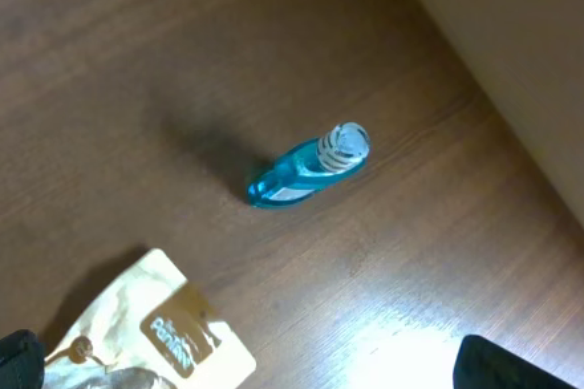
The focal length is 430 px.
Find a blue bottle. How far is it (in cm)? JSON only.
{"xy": [325, 158], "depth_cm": 32.9}
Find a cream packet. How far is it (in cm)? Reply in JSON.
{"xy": [149, 359], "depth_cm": 38.5}
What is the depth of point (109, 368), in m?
0.379
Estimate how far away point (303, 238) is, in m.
0.478
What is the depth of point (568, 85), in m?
0.495
